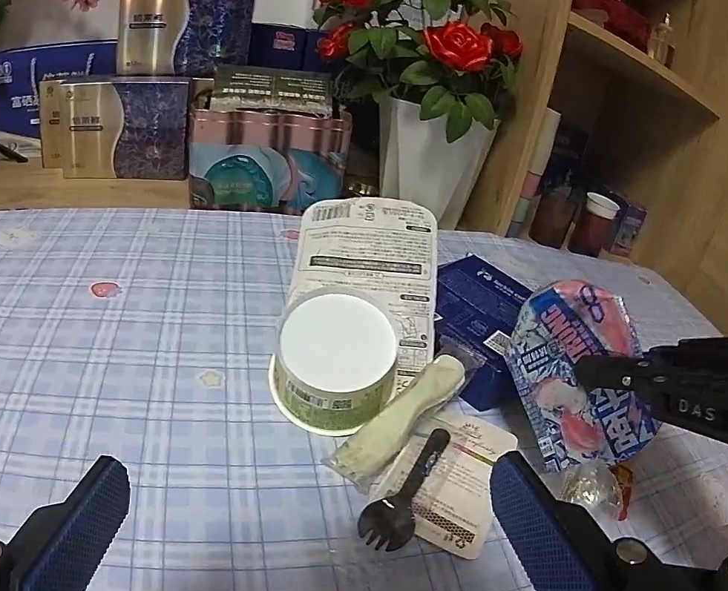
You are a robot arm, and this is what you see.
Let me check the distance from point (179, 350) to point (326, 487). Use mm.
151 mm

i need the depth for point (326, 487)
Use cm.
24.6 cm

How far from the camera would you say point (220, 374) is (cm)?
30.3 cm

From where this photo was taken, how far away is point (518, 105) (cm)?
59.0 cm

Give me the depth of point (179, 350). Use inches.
12.3 in

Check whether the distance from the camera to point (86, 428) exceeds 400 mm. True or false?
false

